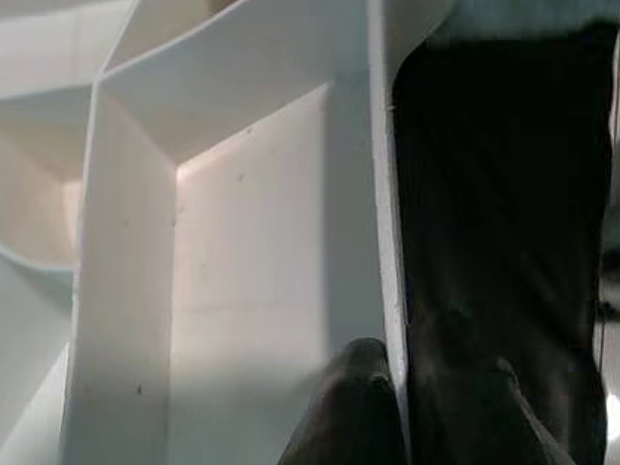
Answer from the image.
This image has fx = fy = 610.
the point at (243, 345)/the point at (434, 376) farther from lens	The point at (243, 345).
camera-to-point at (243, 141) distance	15.5 cm.
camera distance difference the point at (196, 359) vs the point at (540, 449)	7.3 cm.
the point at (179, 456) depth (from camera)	12.6 cm.
